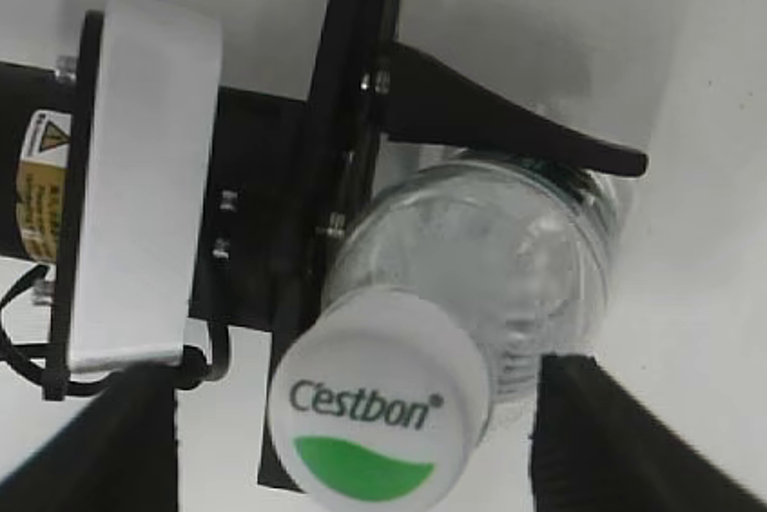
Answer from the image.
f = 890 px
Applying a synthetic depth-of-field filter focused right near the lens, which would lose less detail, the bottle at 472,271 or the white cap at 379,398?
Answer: the white cap
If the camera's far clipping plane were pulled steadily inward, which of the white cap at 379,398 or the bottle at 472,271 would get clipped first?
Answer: the bottle
